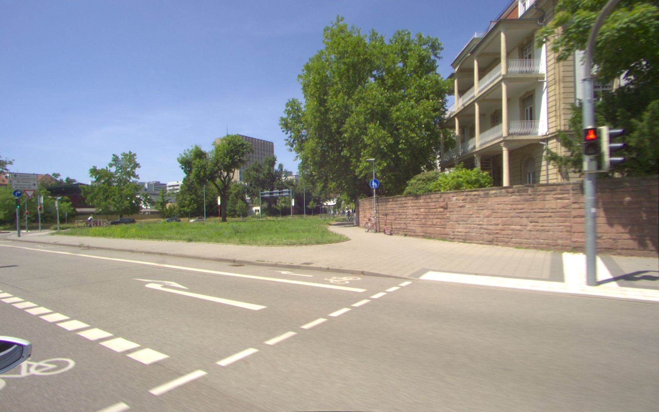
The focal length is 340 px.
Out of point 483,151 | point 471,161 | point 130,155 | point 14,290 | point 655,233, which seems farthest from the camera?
point 130,155

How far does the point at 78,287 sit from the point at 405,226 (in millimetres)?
14862

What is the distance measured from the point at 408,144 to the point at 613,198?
17.0m

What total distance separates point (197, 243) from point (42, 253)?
652 centimetres

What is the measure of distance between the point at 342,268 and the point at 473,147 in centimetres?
2460

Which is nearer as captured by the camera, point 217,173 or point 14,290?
point 14,290

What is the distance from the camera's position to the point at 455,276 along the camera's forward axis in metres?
8.36

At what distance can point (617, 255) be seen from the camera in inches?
407

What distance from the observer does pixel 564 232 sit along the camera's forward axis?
1148cm

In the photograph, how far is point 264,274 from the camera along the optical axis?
919cm

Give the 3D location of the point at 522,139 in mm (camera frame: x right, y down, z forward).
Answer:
(13793, -4999, 24135)

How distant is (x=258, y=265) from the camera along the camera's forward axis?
36.5ft

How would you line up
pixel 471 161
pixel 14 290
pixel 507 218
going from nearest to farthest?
pixel 14 290
pixel 507 218
pixel 471 161

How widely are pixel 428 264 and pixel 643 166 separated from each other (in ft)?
22.3

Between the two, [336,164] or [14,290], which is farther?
[336,164]

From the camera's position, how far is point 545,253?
37.0ft

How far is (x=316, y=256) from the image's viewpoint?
11976mm

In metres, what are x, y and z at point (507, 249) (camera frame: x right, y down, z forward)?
(6.58, 1.34, 12.50)

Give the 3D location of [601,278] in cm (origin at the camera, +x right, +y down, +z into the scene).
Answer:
(624, 146, 773)

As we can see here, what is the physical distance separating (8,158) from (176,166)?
195 ft

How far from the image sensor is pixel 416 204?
17598 millimetres

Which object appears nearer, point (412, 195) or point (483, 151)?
point (412, 195)

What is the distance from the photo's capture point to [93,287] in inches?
300
